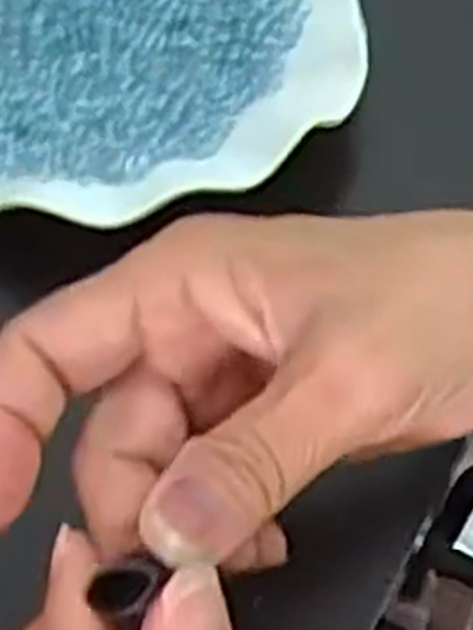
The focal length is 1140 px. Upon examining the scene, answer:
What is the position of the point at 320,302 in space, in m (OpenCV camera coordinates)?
(0.018, -0.003, 0.243)

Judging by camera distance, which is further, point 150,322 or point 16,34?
point 16,34

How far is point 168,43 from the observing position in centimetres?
41.2

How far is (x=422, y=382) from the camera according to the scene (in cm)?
23.5

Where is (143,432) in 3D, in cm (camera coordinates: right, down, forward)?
(-2.1, 2.7, 25.9)

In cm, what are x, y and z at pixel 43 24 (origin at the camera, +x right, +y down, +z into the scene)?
(-7.0, -10.6, 42.1)

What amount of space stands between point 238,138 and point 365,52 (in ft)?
0.186

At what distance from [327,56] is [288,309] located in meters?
0.184

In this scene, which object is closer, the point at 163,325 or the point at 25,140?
the point at 163,325

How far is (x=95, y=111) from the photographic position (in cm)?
39.3

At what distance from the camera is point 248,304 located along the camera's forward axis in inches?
9.70

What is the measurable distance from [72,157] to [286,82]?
8.1 centimetres

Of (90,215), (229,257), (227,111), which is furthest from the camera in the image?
(227,111)

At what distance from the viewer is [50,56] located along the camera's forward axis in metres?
0.413

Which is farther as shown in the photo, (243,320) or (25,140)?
(25,140)

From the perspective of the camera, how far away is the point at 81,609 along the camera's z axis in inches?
8.53

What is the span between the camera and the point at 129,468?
25.4 centimetres

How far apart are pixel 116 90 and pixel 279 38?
0.063 m

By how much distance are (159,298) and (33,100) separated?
0.563 feet

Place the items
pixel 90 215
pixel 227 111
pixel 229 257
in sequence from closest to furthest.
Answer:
pixel 229 257 < pixel 90 215 < pixel 227 111

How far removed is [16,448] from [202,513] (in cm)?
4.6

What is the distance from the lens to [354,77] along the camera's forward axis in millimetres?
393

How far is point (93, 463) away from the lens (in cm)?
25.4
